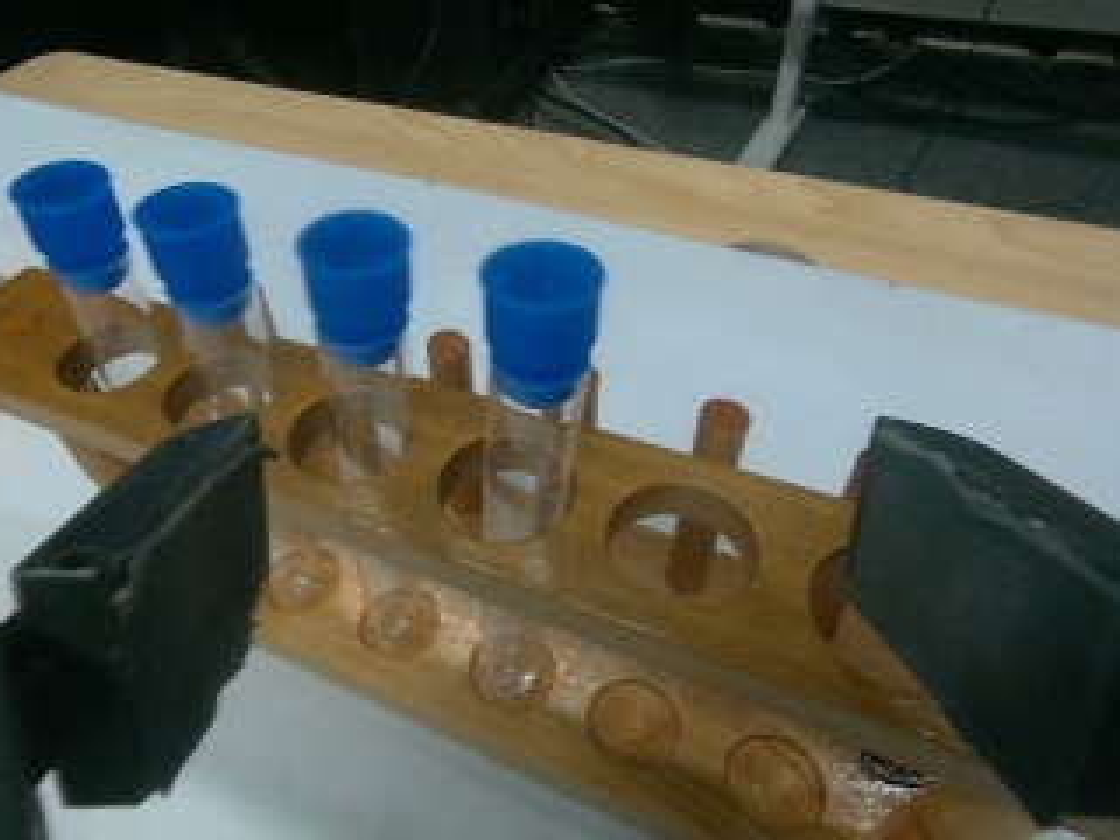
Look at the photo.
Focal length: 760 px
Is the blue-capped tube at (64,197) the wrong answer to 'which is more to the right in this image, the blue-capped tube or the blue cap at (540,274)?' yes
If the camera were level and pointing due south, would the blue-capped tube be toward the west or east? east
